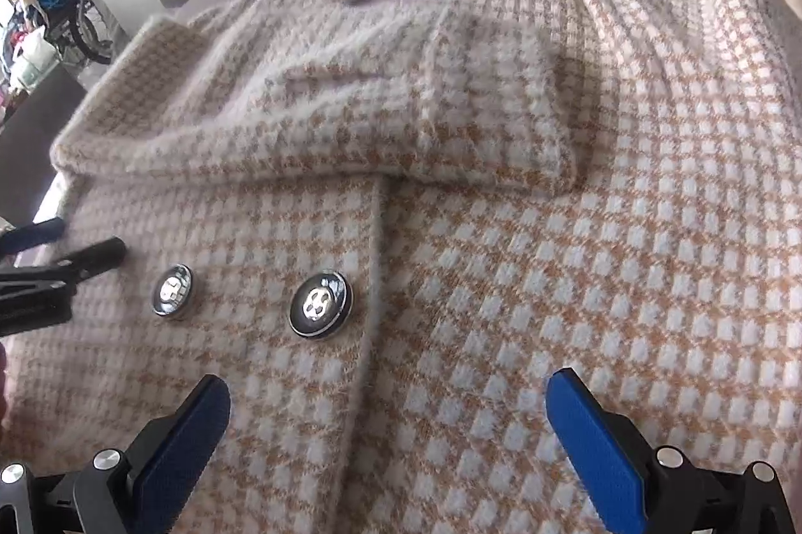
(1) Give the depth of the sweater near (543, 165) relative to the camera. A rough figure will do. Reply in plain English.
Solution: The z-distance from the camera to the sweater near (543, 165) is 15 centimetres.
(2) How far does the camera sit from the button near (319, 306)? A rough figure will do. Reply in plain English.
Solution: The button near (319, 306) lies at roughly 15 centimetres from the camera.
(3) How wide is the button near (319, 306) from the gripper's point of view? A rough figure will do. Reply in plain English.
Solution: Measured across, the button near (319, 306) comes to 3 centimetres.
